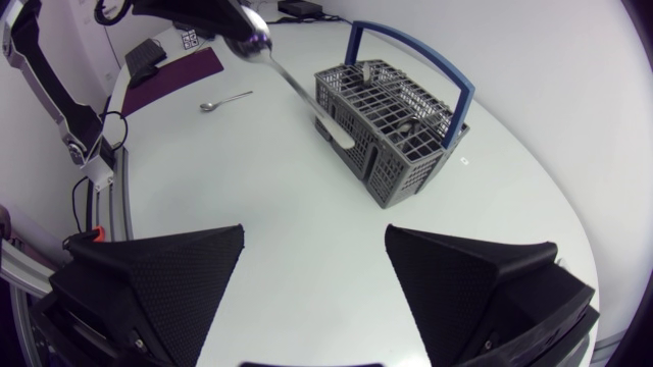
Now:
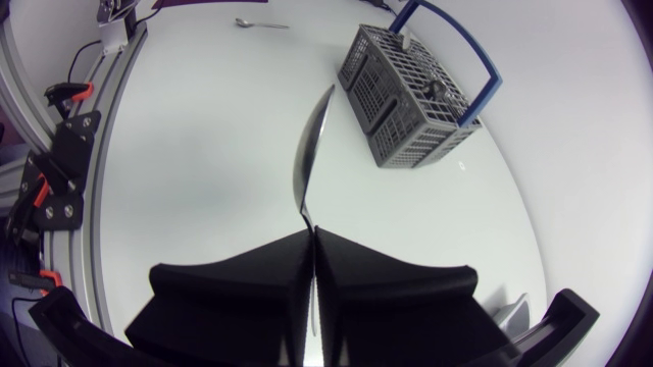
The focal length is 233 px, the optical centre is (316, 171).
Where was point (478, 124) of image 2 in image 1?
[466, 128]
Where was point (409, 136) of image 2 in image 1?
[400, 178]
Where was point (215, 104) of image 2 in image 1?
[216, 208]
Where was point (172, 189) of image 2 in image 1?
hidden
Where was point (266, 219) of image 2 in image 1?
[299, 299]
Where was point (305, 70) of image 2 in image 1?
[283, 136]
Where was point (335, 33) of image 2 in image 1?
[297, 75]
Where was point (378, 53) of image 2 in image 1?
[342, 103]
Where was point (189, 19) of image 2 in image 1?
[158, 120]
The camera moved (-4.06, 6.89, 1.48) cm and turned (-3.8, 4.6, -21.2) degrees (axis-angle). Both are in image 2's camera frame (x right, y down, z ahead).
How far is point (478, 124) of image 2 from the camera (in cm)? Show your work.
Match in image 1: (466, 128)
Lens distortion: too large to triangulate
Depth by eye ~ 28.3 cm
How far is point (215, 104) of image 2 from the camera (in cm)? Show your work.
Match in image 1: (216, 208)
Lens distortion: too large to triangulate
Depth by eye ~ 30.5 cm
